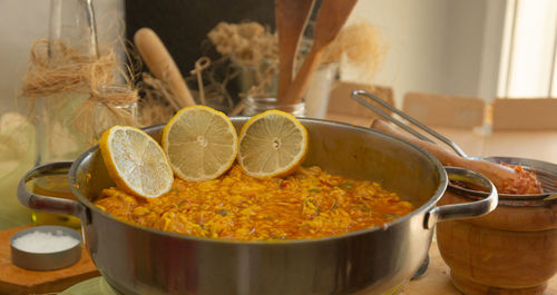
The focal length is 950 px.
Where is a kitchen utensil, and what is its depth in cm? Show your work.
Location: (163, 67)
Endpoints: (139, 29), (187, 106)
Size in the image = √((187 − 139)² + (106 − 29)²) = 91 px
Actual size ≈ 10.0 cm
Distance from the camera = focal length × actual size / size in the image = 950 × 10.0 / 91 = 104.4 cm
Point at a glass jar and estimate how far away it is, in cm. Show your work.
Location: (269, 105)
Endpoints: (243, 102), (304, 109)
Size in the image = √((304 − 243)² + (109 − 102)²) = 61 px
Actual size ≈ 6.4 cm
Distance from the camera = focal length × actual size / size in the image = 950 × 6.4 / 61 = 99.7 cm
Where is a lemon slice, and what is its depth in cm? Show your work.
Location: (199, 143)
Endpoints: (179, 111), (220, 175)
Size in the image = √((220 − 179)² + (175 − 111)²) = 76 px
Actual size ≈ 6.6 cm
Distance from the camera = focal length × actual size / size in the image = 950 × 6.6 / 76 = 82.5 cm
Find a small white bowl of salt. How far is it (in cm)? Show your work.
Location: (46, 247)
Endpoints: (11, 249), (80, 245)
Size in the image = √((80 − 11)² + (249 − 245)²) = 69 px
Actual size ≈ 6.0 cm
Distance from the camera = focal length × actual size / size in the image = 950 × 6.0 / 69 = 82.6 cm
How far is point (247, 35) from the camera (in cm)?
117.7
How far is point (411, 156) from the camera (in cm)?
78.1
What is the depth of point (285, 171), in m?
0.833
